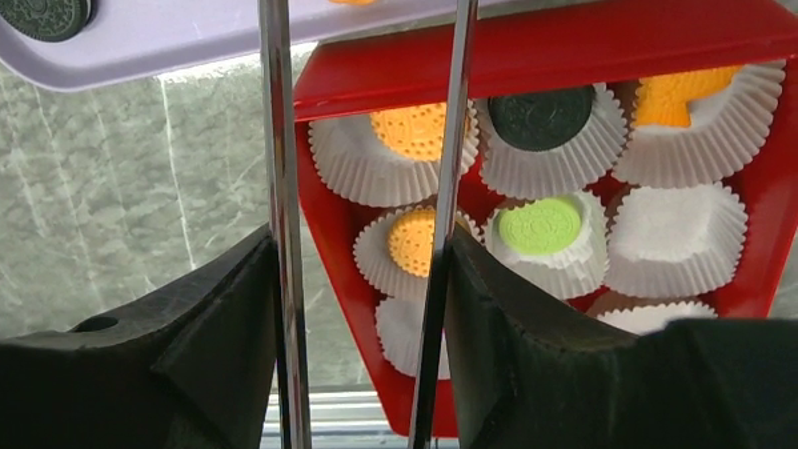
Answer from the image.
### Tell me whether the black disc at (536, 121) sits left of the fingers. True or false?
False

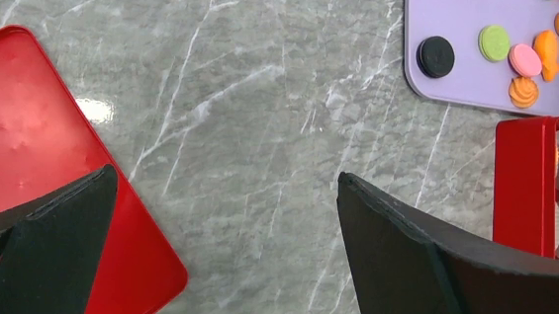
### Tell me whether the lilac tray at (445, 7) sits left of the fingers. True or false?
False

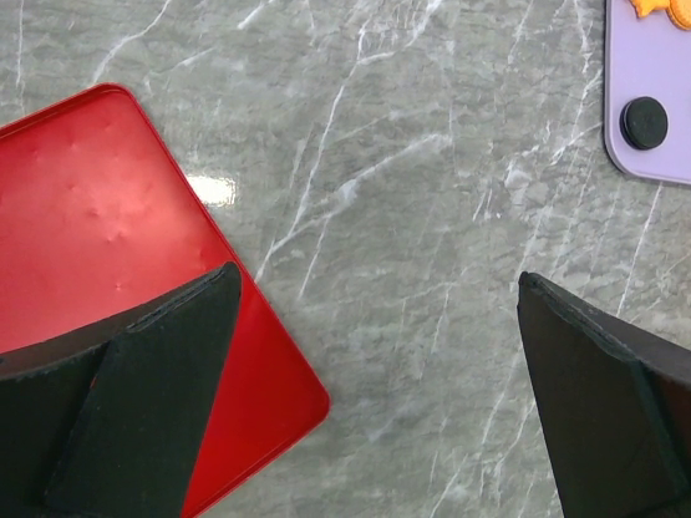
### Tell me whether the lilac tray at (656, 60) sits left of the fingers. True or false?
False

